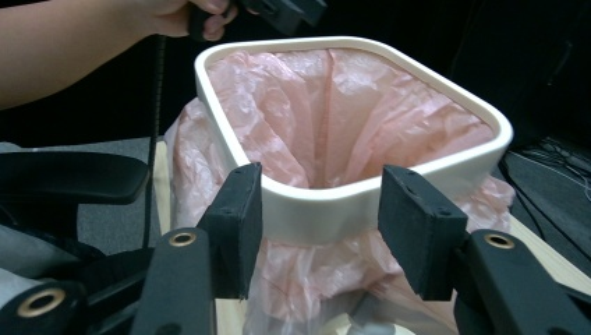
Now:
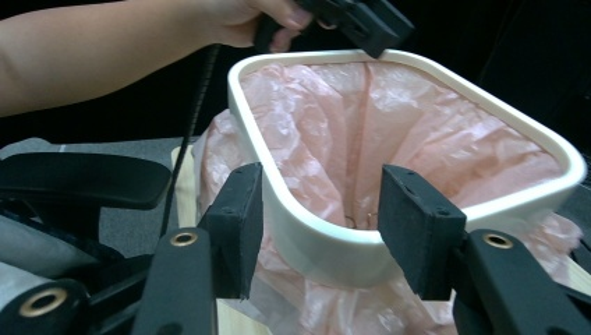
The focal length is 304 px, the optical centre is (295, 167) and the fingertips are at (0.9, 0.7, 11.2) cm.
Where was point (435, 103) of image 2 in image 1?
[392, 85]
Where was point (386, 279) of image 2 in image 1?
[343, 237]
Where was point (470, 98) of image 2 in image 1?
[422, 78]
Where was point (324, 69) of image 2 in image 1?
[288, 56]
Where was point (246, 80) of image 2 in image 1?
[213, 67]
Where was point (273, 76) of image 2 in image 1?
[238, 62]
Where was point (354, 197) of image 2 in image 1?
[324, 178]
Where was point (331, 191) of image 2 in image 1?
[294, 166]
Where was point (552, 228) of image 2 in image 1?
[490, 189]
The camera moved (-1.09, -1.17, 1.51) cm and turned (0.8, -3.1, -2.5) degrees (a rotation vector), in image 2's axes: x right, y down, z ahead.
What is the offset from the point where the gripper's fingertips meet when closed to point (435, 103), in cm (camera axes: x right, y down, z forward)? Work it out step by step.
Same point in image 1: (392, 85)
Lens distortion: small
Without the rotation = (392, 85) rotated by (-0.8, 3.1, 2.5) degrees = (414, 93)
Shift in x = 414 - 435 = -21 px
Pixels from centre = 414 - 295 = 119 px
Depth = (focal length * move right - pixels from centre * move ahead) / shift = (304 * (-1.09) - 119 * 1.51) / (-21) = (-331.36 - 179.69) / (-21) = -511.05 / (-21) = 24.3 cm
Right of the camera = (x - centre x) * depth / focal length = (435 - 295) * 24.3 / 304 = 11.2 cm
Down from the camera = (y - centre y) * depth / focal length = (103 - 167) * 24.3 / 304 = -5.1 cm
From the fingertips = (right, down, depth) - fingertips = (11.2, -5.1, 24.3) - (0.9, 0.7, 11.2) = (10.3, -5.8, 13.1) cm
If I closed now, would that point be between the fingertips? no
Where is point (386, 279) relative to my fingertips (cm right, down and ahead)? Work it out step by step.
Same point in image 1: (343, 237)
Lens distortion: small
Without the rotation = (343, 237) rotated by (-0.8, 3.1, 2.5) degrees = (357, 245)
Shift in y = 245 - 279 = -34 px
Pixels from centre = 245 - 167 = 78 px
Depth = (focal length * move down - pixels from centre * move ahead) / shift = (304 * (-1.17) - 78 * 1.51) / (-34) = (-355.68 - 117.78) / (-34) = -473.46 / (-34) = 13.9 cm
Right of the camera = (x - centre x) * depth / focal length = (386 - 295) * 13.9 / 304 = 4.2 cm
Down from the camera = (y - centre y) * depth / focal length = (279 - 167) * 13.9 / 304 = 5.1 cm
From the fingertips = (right, down, depth) - fingertips = (4.2, 5.1, 13.9) - (0.9, 0.7, 11.2) = (3.3, 4.4, 2.7) cm
If I closed now, would that point be between the fingertips? no
